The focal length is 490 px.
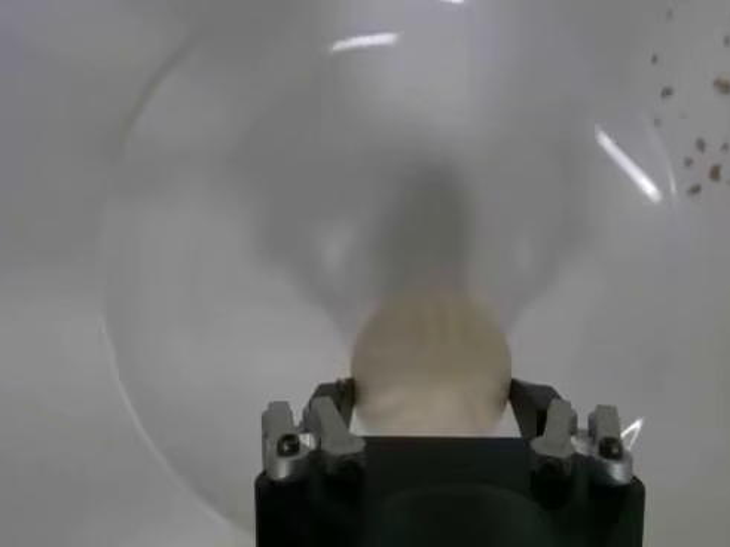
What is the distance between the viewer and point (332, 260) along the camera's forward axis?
0.915ft

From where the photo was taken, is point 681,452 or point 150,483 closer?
point 150,483

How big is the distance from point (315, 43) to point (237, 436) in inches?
8.39

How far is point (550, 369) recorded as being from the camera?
0.292m

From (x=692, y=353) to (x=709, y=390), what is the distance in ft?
0.094

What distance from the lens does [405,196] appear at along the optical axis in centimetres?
28.1

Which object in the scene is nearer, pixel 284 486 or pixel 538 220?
pixel 284 486

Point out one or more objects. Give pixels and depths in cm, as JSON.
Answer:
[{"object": "tilted white plate", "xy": [226, 223], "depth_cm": 26.9}]

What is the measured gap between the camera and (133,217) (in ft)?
0.836

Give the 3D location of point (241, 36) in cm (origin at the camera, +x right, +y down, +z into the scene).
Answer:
(-6.2, -12.0, 25.7)

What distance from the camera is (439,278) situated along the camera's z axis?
0.284m

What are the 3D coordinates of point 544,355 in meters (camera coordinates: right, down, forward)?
(0.110, 0.050, 0.291)

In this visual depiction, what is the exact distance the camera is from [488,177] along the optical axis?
284 mm

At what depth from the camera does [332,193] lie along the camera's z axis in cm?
27.8

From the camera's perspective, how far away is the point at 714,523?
0.300 metres

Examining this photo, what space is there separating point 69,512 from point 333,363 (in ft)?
0.520

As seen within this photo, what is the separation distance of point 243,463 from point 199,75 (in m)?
0.202
